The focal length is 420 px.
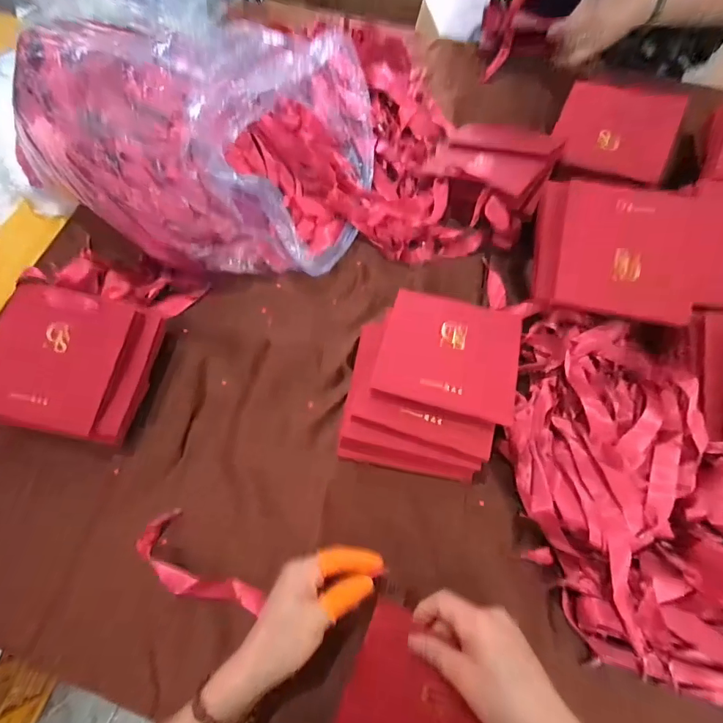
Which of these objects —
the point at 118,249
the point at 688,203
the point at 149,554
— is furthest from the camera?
the point at 118,249

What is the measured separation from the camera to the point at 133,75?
1.444 feet

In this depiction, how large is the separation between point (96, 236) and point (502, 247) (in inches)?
20.92

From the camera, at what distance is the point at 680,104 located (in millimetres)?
553

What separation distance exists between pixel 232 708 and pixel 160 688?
115 millimetres

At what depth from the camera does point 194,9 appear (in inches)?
33.63

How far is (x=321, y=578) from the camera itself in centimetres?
35.2

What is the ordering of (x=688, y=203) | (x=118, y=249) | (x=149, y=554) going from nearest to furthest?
(x=149, y=554) → (x=688, y=203) → (x=118, y=249)

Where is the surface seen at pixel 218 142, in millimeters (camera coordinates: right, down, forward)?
(-141, -215, 407)

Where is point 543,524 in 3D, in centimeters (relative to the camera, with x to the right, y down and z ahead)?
(16.7, 15.1, 39.6)

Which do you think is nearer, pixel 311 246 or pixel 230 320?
pixel 230 320

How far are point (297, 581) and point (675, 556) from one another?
13.05 inches

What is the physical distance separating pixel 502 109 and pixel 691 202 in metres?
0.306

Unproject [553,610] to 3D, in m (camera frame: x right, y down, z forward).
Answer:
(0.178, 0.232, 0.401)

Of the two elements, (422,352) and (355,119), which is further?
(355,119)

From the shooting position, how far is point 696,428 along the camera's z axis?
15.58 inches

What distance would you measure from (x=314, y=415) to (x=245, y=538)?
0.141 metres

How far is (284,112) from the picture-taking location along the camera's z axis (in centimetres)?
50.8

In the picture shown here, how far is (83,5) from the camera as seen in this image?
0.716 m

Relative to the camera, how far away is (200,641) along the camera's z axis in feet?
1.247

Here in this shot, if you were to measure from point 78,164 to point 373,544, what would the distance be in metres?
0.509

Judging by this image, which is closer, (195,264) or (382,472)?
(382,472)

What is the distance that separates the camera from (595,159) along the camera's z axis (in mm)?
555
